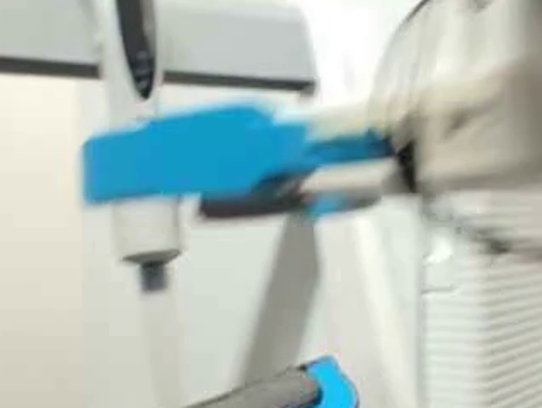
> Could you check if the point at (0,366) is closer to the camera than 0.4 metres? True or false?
false
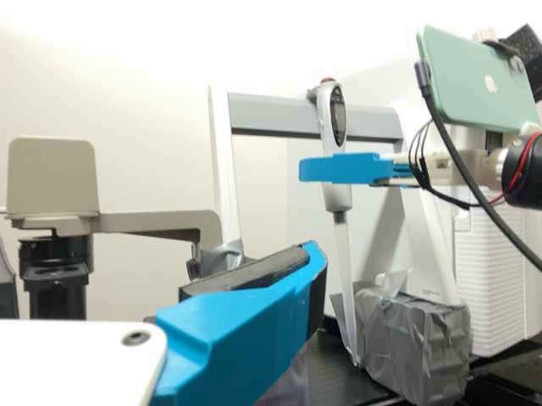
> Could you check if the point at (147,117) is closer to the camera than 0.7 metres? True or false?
false
